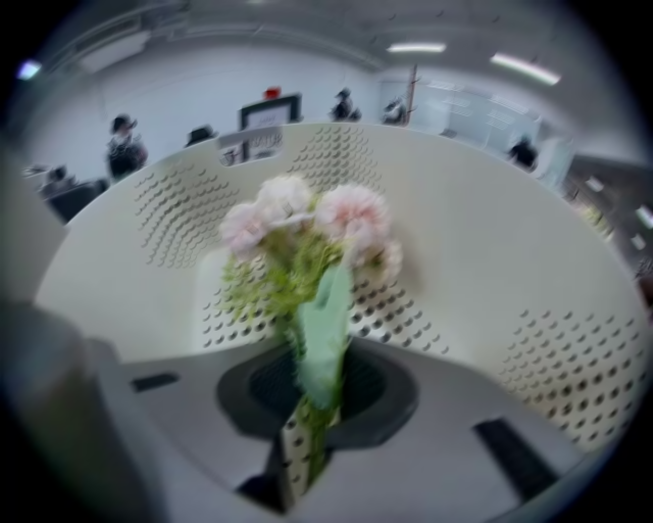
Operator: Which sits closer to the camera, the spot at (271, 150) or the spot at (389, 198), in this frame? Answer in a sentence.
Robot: Comparing the spot at (271, 150) and the spot at (389, 198), the smaller distance from the camera belongs to the spot at (389, 198).
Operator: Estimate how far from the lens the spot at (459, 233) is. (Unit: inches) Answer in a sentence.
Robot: From the viewpoint of this photo, the spot at (459, 233) is 3.6 inches away.
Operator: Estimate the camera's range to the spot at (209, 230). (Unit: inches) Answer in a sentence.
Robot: Relative to the camera, the spot at (209, 230) sits at a depth of 6.9 inches.
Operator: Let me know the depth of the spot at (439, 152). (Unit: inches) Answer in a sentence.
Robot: The depth of the spot at (439, 152) is 3.3 inches.
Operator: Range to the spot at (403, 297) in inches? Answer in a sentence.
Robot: The scene depth at the spot at (403, 297) is 5.8 inches.
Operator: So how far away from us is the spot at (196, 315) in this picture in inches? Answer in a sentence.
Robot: The z-distance from the camera to the spot at (196, 315) is 5.2 inches.
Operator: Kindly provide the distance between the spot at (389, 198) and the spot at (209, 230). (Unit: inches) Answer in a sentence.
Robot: The distance separating the spot at (389, 198) and the spot at (209, 230) is roughly 8.7 inches.
